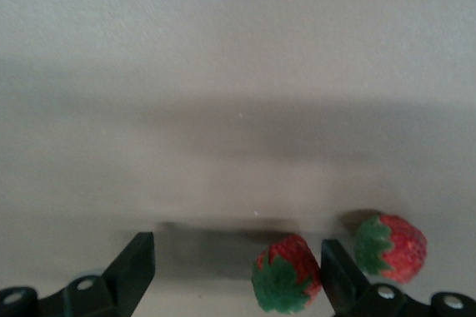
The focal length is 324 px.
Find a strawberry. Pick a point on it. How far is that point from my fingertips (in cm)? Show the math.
Where the fingertips would meet: at (241, 244), depth ≈ 16.4 cm
Strawberry: at (285, 272), depth ≈ 14.0 cm
Ahead = object depth - fingertip depth = 14.0 - 16.4 = -2.4 cm
Right of the fingertips ≈ 2.1 cm
Down from the fingertips ≈ 0.4 cm
Distance = √(ahead² + right² + down²) = √((-2.4)² + 2.1² + 0.4²) = 3.2 cm
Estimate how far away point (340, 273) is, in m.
0.12
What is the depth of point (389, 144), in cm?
16.1
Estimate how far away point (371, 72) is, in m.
0.15
